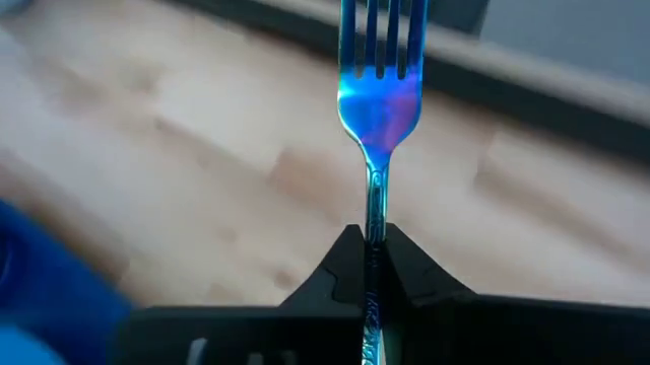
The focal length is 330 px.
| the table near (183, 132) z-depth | 246 mm |
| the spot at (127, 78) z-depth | 278 mm |
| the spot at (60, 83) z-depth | 297 mm |
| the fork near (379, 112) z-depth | 93 mm |
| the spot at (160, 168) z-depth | 241 mm |
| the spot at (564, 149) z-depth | 177 mm |
